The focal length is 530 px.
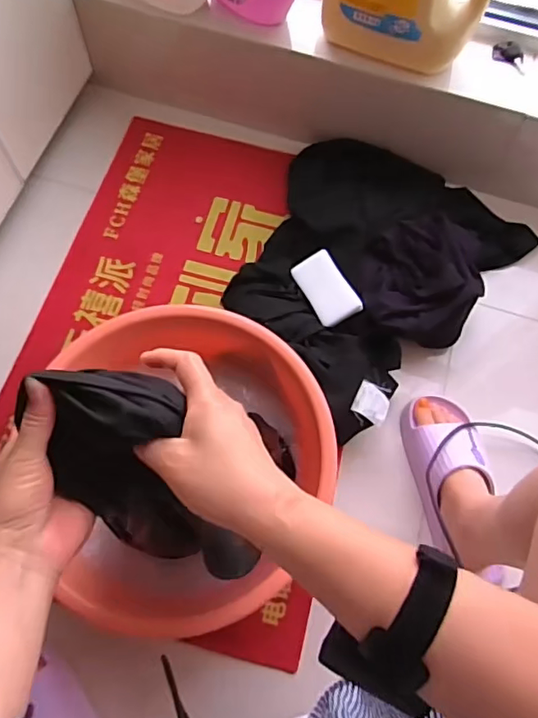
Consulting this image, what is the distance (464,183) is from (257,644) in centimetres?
84.5

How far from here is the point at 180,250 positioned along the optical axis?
0.880 metres

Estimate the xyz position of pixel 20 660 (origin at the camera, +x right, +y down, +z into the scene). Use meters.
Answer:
(-0.140, 0.169, 0.312)

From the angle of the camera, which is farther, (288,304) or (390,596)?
(288,304)

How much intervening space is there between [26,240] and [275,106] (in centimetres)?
53.7

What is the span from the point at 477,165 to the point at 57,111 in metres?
0.750

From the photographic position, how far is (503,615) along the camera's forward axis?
0.291m

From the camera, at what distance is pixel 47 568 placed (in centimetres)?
34.2

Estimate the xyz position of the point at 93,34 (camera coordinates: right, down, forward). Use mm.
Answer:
(-306, -567, 905)

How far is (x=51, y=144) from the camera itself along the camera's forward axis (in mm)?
903

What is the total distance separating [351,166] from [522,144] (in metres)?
0.390

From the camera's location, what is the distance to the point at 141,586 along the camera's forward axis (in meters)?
0.667

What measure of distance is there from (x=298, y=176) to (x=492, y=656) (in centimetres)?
76.3

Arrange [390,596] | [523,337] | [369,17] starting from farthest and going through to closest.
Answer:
[523,337] → [369,17] → [390,596]

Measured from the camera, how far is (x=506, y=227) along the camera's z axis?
2.970 ft

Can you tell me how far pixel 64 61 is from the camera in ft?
2.874

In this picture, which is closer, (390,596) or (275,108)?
(390,596)

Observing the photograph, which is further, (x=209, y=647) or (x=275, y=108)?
(x=275, y=108)

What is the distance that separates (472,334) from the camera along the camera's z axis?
136.7cm

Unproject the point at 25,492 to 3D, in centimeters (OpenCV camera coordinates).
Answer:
(-15.3, 8.3, 34.2)

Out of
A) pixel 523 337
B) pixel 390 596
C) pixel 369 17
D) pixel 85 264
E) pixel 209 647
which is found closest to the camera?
pixel 390 596

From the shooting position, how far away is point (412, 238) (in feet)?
2.638

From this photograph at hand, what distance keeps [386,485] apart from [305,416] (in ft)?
0.639
